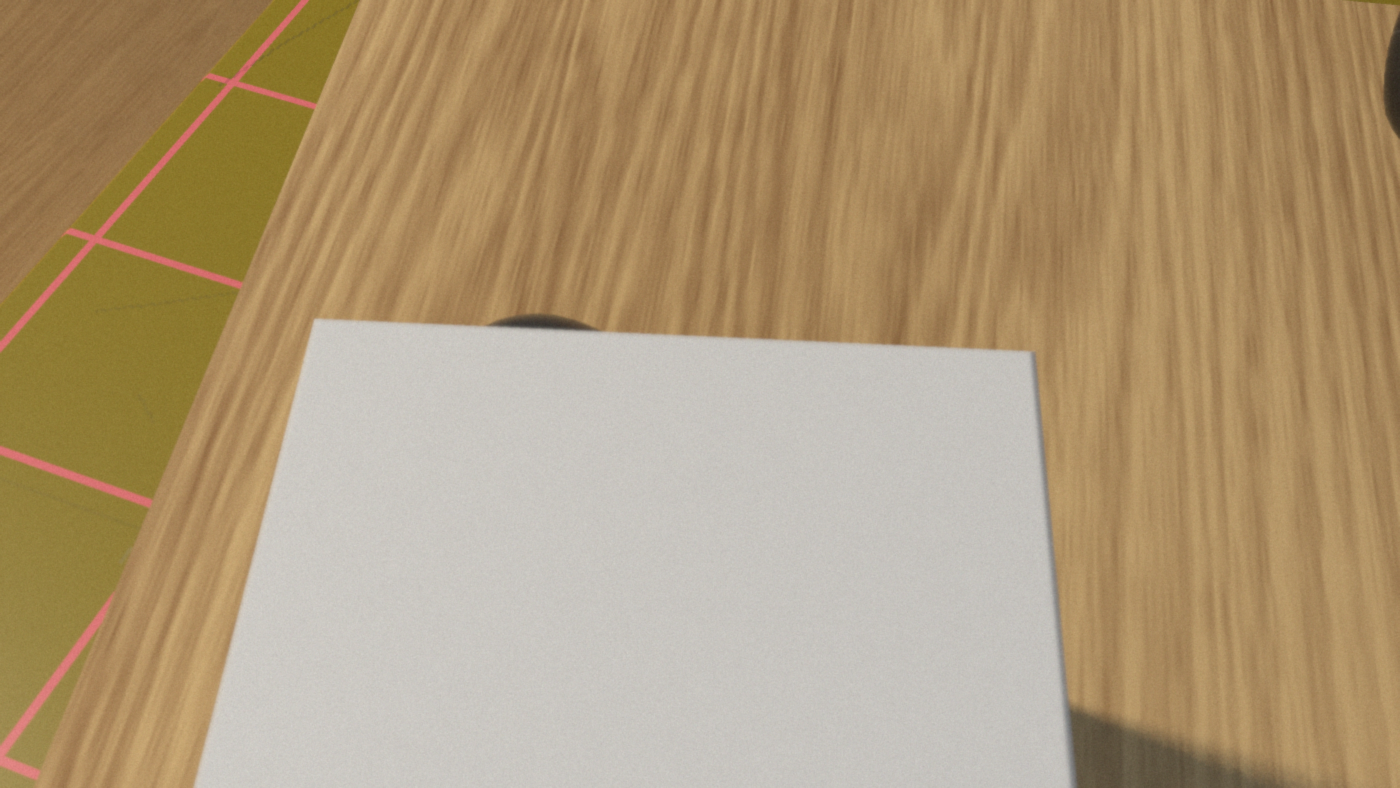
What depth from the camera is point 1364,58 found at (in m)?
0.387

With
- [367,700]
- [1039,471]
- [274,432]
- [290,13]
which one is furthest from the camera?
[290,13]

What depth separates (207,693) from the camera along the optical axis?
0.282 metres

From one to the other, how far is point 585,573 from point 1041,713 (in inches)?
2.09

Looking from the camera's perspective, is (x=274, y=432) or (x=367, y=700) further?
(x=274, y=432)

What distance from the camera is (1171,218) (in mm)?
354

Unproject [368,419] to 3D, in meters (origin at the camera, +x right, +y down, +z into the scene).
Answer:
(-0.041, 0.003, 0.219)

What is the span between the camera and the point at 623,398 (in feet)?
0.727

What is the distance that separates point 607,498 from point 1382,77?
0.246m

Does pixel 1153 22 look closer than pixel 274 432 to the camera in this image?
No

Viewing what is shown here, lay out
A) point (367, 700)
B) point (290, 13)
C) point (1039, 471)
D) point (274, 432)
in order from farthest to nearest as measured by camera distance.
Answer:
point (290, 13) → point (274, 432) → point (1039, 471) → point (367, 700)

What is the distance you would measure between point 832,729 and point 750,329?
0.150 m

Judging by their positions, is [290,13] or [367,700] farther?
[290,13]

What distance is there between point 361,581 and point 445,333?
39 mm

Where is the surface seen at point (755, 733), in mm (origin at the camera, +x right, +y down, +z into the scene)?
(6, 36, 191)

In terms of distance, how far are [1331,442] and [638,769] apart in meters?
0.178

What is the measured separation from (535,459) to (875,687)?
5.0 centimetres

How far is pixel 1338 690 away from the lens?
285 mm

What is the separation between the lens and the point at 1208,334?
33.4 centimetres

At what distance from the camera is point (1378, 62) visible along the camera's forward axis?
0.386 meters

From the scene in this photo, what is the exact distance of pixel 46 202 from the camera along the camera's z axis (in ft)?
4.905

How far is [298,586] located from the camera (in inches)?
7.99

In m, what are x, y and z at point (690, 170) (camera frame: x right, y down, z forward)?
(-0.002, -0.045, 0.362)
